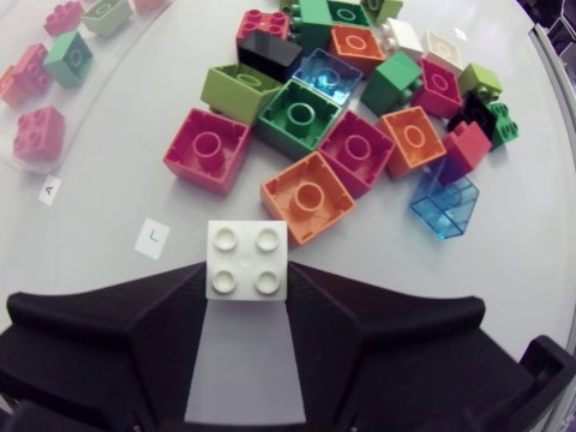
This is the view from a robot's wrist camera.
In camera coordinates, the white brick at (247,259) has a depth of ten centimetres.
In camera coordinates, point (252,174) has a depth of fourteen centimetres.
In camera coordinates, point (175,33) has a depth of sixteen centimetres.
